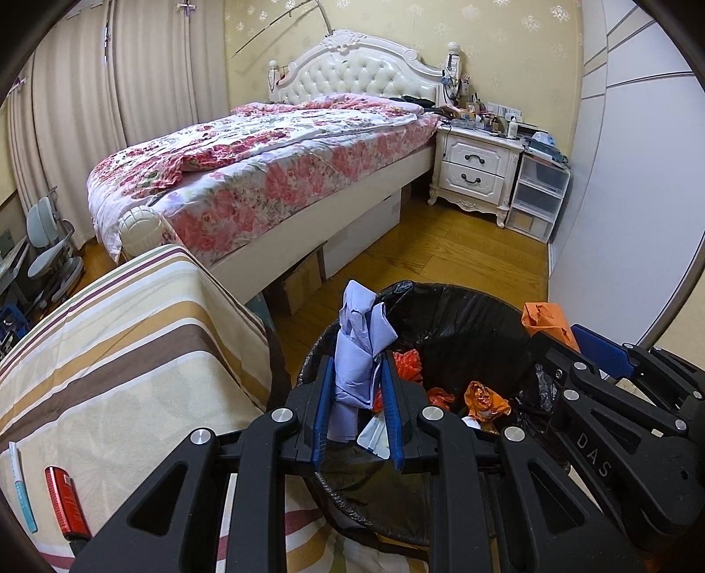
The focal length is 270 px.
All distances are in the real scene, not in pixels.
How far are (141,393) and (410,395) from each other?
0.17 meters

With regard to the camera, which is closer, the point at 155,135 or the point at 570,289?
the point at 570,289

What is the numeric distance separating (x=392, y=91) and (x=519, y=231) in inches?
53.94

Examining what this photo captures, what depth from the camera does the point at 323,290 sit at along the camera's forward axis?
3.677 ft

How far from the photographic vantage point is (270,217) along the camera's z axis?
0.69 meters

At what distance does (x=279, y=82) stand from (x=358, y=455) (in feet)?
9.88

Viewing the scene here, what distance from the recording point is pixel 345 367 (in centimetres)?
11.0

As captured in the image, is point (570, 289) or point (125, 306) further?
point (570, 289)

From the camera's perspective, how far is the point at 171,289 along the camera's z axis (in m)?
0.21

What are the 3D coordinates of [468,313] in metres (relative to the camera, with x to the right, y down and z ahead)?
(0.131, 0.020, 0.297)

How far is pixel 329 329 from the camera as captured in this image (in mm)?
263

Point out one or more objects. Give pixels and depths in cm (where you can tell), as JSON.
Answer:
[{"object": "crumpled lilac wad", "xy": [358, 352], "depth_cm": 11.3}, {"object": "striped cover", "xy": [132, 352], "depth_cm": 15.6}, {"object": "glossy black liner", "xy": [463, 317], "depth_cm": 29.9}, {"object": "pen", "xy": [21, 493]}, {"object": "red cylinder", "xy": [65, 502]}]

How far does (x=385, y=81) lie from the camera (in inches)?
61.61

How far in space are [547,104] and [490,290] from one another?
1.45 metres

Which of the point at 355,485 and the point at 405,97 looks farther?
the point at 405,97

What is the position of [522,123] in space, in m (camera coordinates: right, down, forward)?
(1.096, -1.142, 1.255)

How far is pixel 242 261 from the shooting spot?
0.67 m

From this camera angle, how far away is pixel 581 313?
595 mm
